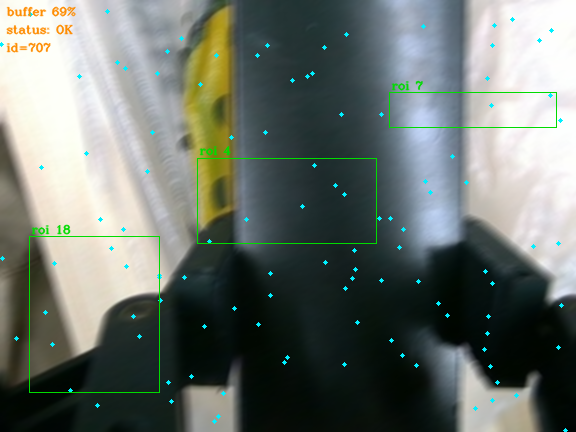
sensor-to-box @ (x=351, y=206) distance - 0.086m
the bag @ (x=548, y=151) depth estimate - 0.188m
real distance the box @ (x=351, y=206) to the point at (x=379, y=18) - 0.042m
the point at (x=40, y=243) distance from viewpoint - 0.228m
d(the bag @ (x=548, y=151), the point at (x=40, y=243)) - 0.277m
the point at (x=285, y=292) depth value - 0.086m
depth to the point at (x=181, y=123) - 0.191m
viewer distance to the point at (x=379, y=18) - 0.085m
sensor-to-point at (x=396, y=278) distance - 0.086m
